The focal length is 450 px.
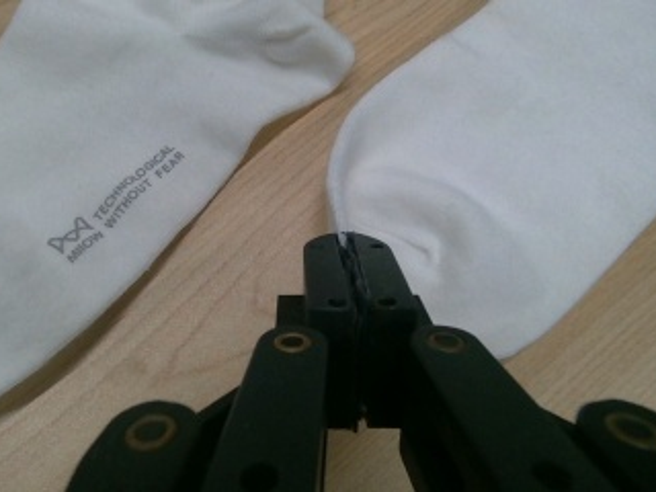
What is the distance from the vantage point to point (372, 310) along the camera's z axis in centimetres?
7.6

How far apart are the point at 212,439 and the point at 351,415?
2.7cm

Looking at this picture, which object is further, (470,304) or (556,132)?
(556,132)

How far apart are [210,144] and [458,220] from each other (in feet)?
0.244

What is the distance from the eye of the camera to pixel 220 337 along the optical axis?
4.62 inches

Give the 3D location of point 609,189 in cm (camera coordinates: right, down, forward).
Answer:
(7.6, -1.5, 12.6)

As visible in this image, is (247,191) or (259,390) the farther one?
(247,191)

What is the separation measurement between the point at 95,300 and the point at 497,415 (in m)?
0.102

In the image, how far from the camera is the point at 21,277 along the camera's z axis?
0.376ft

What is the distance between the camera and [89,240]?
12.0cm

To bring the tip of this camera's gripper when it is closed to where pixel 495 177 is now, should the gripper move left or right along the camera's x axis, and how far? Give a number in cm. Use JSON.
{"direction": "right", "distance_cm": 4.2}

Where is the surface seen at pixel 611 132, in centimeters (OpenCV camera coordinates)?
(8.2, -3.3, 13.4)

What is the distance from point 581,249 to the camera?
117 millimetres

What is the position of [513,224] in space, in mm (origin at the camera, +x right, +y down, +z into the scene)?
(46, -5, 113)

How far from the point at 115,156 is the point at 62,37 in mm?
42

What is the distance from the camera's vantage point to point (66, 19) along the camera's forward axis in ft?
0.431

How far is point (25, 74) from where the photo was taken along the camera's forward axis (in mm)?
130

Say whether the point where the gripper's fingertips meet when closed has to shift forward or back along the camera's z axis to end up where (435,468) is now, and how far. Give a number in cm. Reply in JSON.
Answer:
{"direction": "back", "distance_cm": 4.7}

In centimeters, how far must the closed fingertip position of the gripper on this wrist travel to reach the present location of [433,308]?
2.6

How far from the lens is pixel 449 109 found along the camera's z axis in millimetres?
127

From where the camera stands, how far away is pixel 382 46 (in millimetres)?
151

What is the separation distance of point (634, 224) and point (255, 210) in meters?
0.105

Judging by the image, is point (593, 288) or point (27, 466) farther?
point (593, 288)

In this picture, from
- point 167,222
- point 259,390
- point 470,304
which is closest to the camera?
point 259,390

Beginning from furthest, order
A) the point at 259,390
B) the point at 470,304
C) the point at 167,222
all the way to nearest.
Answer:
the point at 167,222
the point at 470,304
the point at 259,390

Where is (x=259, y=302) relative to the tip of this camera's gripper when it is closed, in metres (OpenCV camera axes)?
(-0.021, 0.008, 0.007)
